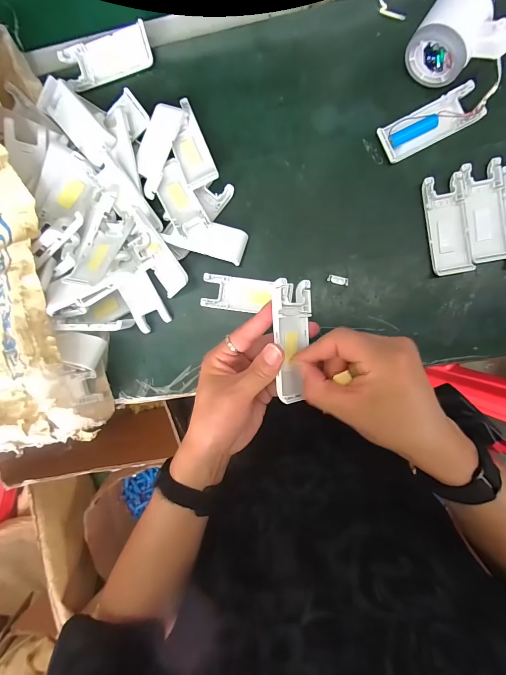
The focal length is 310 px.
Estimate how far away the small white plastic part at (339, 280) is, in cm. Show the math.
Endpoints: (327, 278), (348, 283)
Real span ≈ 2.6 cm
Span in pixels = √((348 − 327)² + (283 − 278)²) = 22 px
Distance = focal length × real span / span in pixels = 310 × 2.6 / 22 = 36.6 cm
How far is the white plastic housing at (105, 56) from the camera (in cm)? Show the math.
Endpoints: (68, 82), (151, 49)
Real span ≈ 10.1 cm
Span in pixels = √((151 − 68)² + (82 − 49)²) = 89 px
Distance = focal length × real span / span in pixels = 310 × 10.1 / 89 = 35.2 cm
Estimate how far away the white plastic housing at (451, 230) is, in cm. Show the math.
Endpoints: (432, 177), (446, 275)
Real span ≈ 10.7 cm
Span in pixels = √((446 − 432)² + (275 − 177)²) = 99 px
Distance = focal length × real span / span in pixels = 310 × 10.7 / 99 = 33.5 cm
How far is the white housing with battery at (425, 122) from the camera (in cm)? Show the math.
Endpoints: (386, 157), (485, 105)
Real span ≈ 11.7 cm
Span in pixels = √((485 − 386)² + (157 − 105)²) = 112 px
Distance = focal length × real span / span in pixels = 310 × 11.7 / 112 = 32.4 cm
